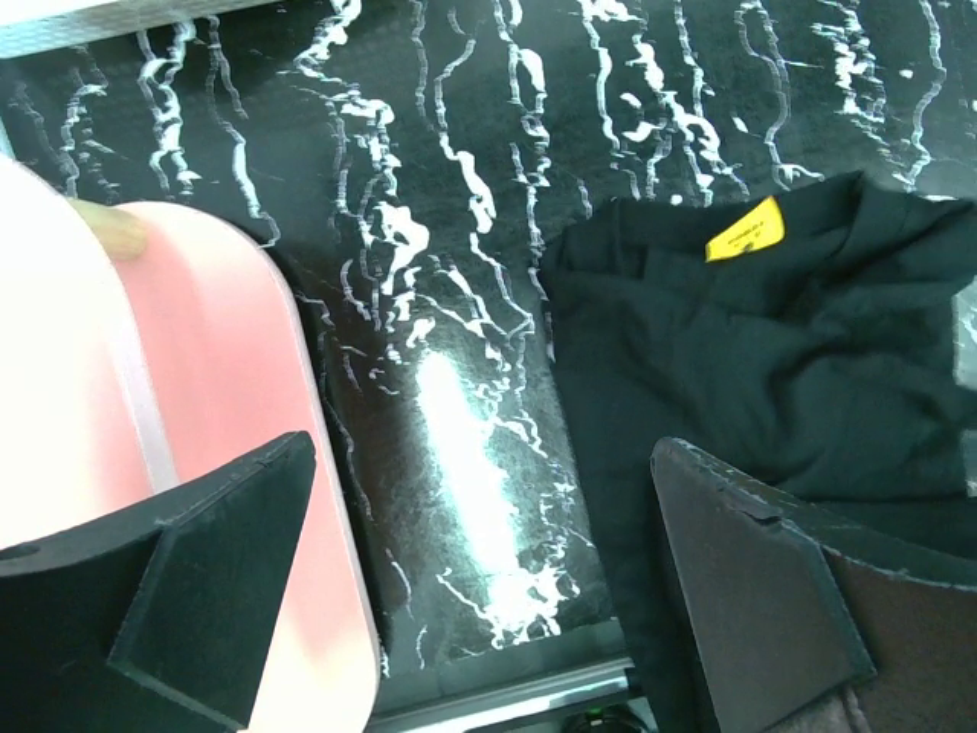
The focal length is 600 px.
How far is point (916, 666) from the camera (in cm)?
6.0
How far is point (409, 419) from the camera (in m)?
0.40
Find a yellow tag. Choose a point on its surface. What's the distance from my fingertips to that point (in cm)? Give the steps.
Where the fingertips would meet: pixel (483, 449), depth ≈ 14.9 cm
Yellow tag: pixel (757, 229), depth ≈ 36.2 cm
Ahead = object depth - fingertip depth = 36.2 - 14.9 = 21.3 cm
Right of the fingertips ≈ 16.5 cm
Down from the fingertips ≈ -10.6 cm
Total distance = sqrt(ahead^2 + right^2 + down^2) = sqrt(21.3^2 + 16.5^2 + (-10.6)^2) = 29.0 cm
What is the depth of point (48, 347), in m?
0.21
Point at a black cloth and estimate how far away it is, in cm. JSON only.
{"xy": [796, 358], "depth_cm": 36.6}
